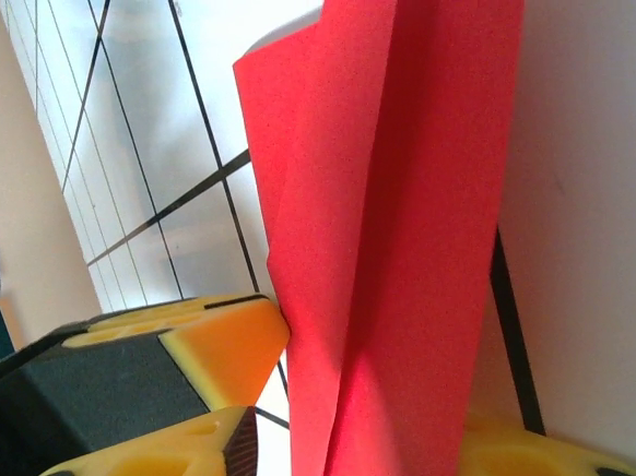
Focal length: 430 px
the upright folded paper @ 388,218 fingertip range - 1.9in
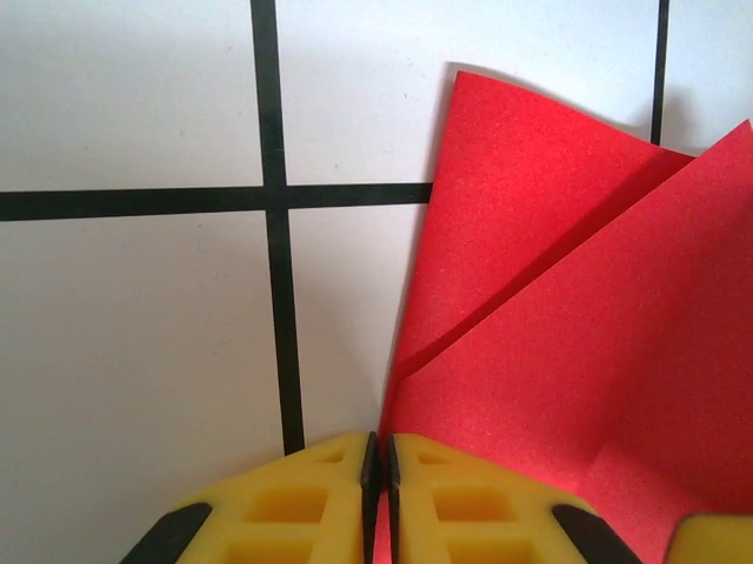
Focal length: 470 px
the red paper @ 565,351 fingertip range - 1.8in
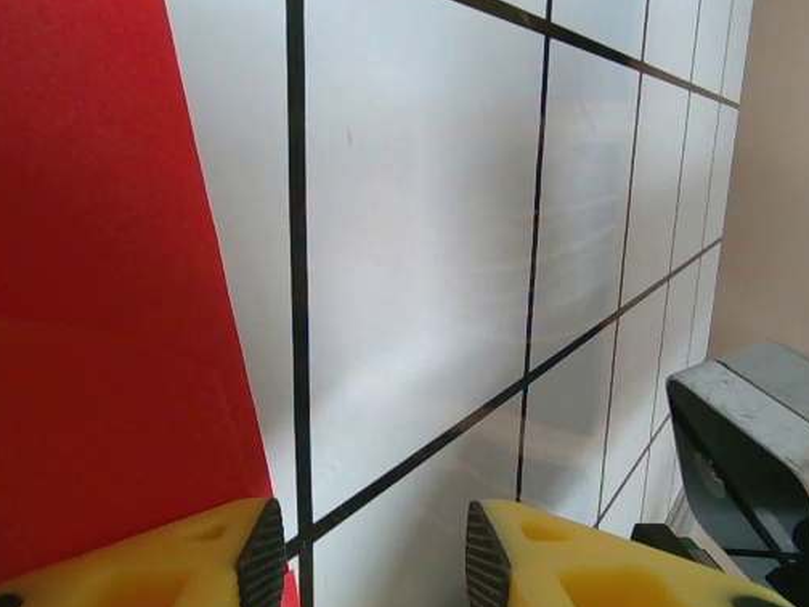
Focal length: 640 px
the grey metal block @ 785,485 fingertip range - 2.7in
